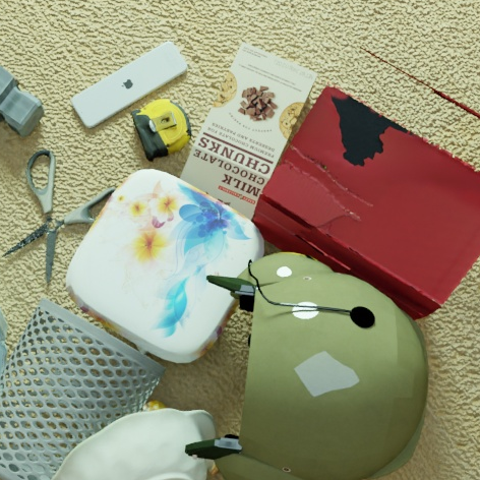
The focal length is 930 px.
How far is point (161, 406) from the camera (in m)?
1.016
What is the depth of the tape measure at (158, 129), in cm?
111.9
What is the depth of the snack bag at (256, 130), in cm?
109.4
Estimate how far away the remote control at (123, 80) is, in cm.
114.5
